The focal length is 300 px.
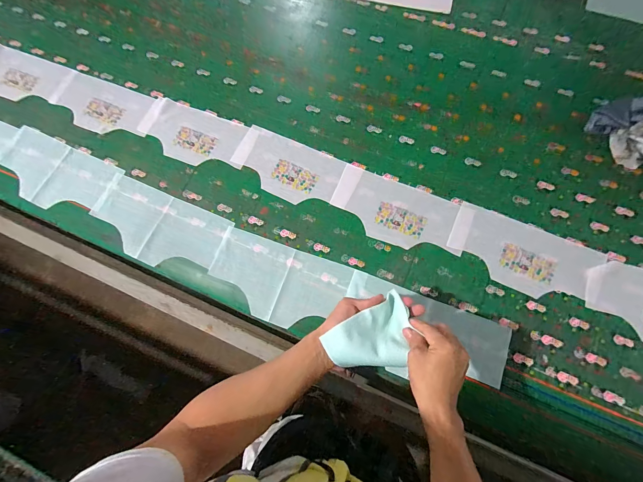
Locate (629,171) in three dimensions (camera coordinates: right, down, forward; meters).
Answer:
(0.630, -0.142, 0.615)

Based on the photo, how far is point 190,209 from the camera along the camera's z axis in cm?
65.6

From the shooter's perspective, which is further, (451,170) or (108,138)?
(108,138)

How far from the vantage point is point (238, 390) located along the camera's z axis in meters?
0.41

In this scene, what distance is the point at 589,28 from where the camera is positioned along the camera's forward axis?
0.72 meters

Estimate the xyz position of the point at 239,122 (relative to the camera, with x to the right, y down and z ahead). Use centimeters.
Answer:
(-19.2, -27.6, 70.2)

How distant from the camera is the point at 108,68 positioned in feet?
2.52

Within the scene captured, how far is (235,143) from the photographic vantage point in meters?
0.69

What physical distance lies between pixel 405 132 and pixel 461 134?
12.4 centimetres

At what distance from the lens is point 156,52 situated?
77.9 cm

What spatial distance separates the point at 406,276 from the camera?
595 mm

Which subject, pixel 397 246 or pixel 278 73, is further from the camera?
pixel 278 73

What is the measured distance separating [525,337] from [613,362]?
14.9 centimetres

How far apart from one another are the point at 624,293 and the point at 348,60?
760 millimetres

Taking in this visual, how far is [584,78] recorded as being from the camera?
683 mm

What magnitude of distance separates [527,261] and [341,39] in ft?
2.21

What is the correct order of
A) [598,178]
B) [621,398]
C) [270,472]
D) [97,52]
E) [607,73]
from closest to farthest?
1. [270,472]
2. [621,398]
3. [598,178]
4. [607,73]
5. [97,52]

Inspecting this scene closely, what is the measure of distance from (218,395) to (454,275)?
1.518ft

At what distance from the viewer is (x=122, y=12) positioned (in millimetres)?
826

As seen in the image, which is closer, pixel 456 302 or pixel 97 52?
pixel 456 302

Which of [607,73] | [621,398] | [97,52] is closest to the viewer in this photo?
[621,398]

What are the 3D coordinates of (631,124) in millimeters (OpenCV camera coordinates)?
(645, -242, 626)

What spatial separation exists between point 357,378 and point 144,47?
95.7 cm
